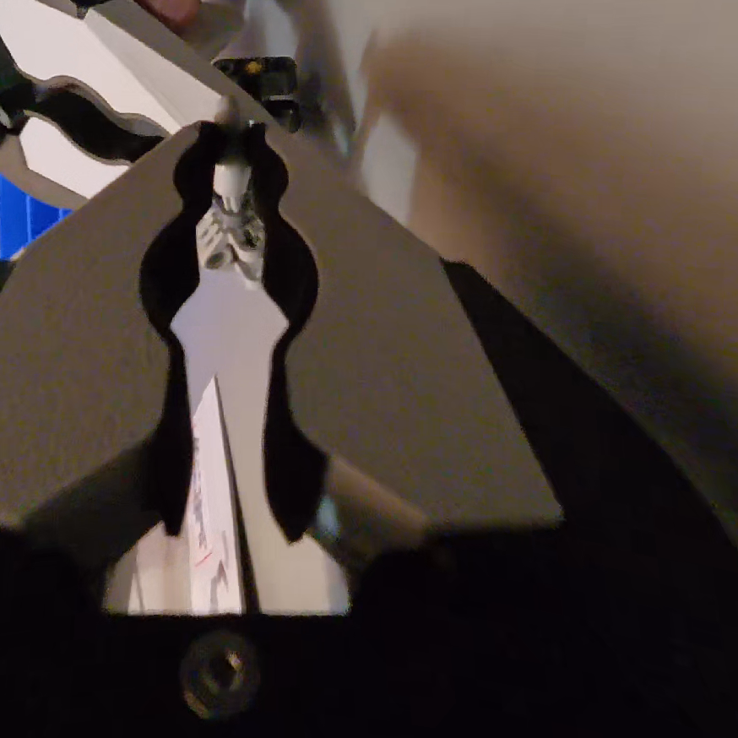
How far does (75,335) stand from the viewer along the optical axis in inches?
3.14

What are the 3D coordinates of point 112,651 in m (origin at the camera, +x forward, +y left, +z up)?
(0.055, 0.020, -0.020)

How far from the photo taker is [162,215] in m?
0.10

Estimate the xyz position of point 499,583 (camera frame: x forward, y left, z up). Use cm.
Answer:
(6.9, -1.0, -1.7)

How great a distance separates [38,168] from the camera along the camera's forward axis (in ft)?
0.65

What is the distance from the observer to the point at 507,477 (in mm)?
77

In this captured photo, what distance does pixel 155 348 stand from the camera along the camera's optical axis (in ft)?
0.27

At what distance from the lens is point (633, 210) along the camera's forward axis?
0.322ft

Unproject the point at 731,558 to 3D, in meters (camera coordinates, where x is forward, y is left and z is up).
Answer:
(0.075, -0.031, -0.015)

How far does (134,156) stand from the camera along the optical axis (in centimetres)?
17.9

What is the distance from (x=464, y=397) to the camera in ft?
0.27

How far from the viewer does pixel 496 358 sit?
0.290 ft
